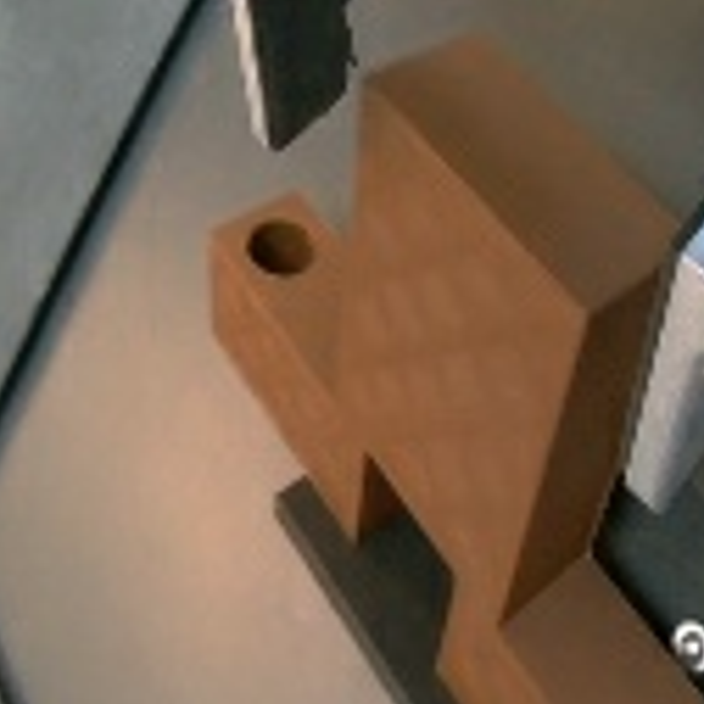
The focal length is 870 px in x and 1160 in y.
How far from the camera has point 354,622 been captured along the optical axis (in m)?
0.22

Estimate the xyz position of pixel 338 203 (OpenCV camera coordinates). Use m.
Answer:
(-0.004, -0.036, 0.288)

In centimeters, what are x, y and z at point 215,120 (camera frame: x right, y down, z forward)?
(-4.9, -6.2, 32.5)

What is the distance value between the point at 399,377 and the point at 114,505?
0.575 feet

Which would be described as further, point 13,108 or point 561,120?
point 13,108

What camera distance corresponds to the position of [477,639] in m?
0.19

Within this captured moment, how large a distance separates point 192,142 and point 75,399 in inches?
3.50

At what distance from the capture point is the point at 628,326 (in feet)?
0.49

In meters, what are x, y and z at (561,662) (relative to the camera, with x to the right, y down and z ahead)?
(0.045, 0.050, 0.182)

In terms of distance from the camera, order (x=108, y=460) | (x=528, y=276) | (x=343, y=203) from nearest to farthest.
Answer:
(x=528, y=276) < (x=343, y=203) < (x=108, y=460)

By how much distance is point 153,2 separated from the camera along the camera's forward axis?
32.9 cm

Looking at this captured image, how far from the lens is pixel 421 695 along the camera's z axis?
0.683 feet

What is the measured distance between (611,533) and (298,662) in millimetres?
107

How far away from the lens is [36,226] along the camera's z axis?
13.66 inches

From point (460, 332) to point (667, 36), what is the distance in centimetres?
11.1

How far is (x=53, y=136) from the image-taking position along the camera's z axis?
1.114ft

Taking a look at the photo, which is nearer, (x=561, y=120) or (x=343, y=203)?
(x=561, y=120)

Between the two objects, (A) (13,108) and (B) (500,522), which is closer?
(B) (500,522)

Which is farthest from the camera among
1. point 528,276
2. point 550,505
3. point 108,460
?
point 108,460

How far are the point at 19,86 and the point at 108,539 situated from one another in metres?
0.13

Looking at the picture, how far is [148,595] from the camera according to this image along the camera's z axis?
0.31 m

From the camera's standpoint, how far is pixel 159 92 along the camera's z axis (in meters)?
0.34
